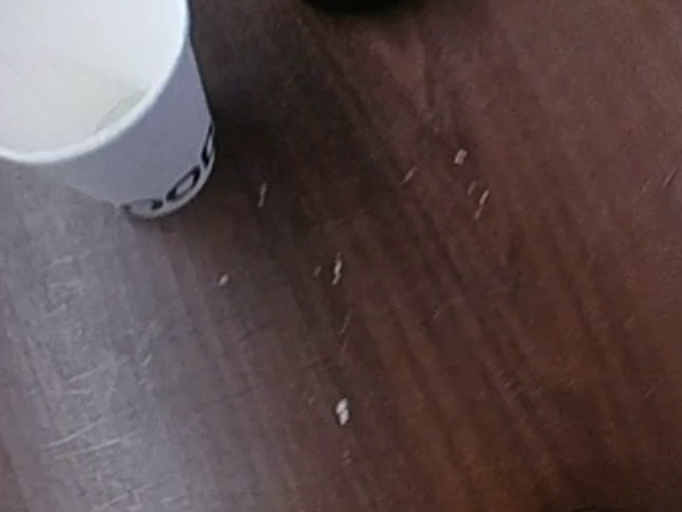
**Question:** Give the 3D distance separating the point at (527,470) and the point at (541,23). (Unit: cm) Leave out the unit.
**Answer:** 21.5

**Question:** Guess how far the point at (345,508) is from the lens. (Unit: cm) Leave out the unit.
**Answer:** 27.5

**Question:** What's the range from the camera to the point at (527,470), in cm? Leave out the unit.
**Answer:** 27.5

**Question:** So how far away from us is the point at (541,23) in this picture, in cm? Leave out the unit.
**Answer:** 32.3

**Question:** What distance separates the point at (375,452) from the point at (450,162), in cm? Leave out the unit.
**Answer:** 13.2

**Question:** What's the camera depth reading for the point at (450,162), in cm? Leave out the unit.
**Answer:** 30.8

